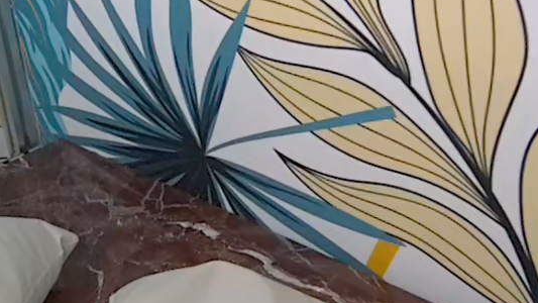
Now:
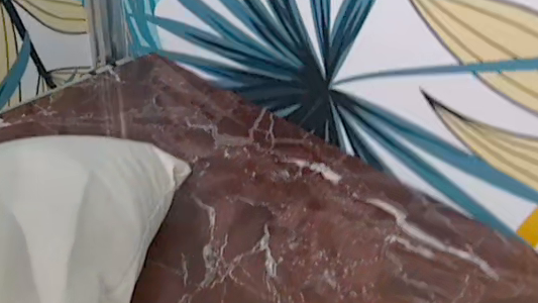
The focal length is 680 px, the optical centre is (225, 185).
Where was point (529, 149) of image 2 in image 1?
[363, 192]
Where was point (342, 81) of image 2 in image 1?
[214, 148]
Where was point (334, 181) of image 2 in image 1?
[213, 237]
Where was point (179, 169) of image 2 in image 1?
[66, 238]
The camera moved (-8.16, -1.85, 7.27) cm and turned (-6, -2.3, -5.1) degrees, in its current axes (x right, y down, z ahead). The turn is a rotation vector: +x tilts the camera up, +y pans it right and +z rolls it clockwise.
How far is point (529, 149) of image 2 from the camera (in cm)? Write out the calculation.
Match in image 1: (363, 192)
Lens distortion: small
Without the rotation = (363, 192) rotated by (6, 2.3, 5.1) degrees = (394, 134)
Shift in x = 394 - 529 = -135 px
Pixels from centre = 394 - 225 = 169 px
Depth = (focal length * move right - pixels from centre * move ahead) / shift = (680 * (-8.16) - 169 * 7.27) / (-135) = (-5548.8 - 1228.63) / (-135) = -6777.43 / (-135) = 50.2 cm
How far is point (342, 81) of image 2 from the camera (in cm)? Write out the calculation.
Match in image 1: (214, 148)
Lens distortion: small, but non-square pixels can throw off triangulation
Estimated depth ≈ 60.1 cm
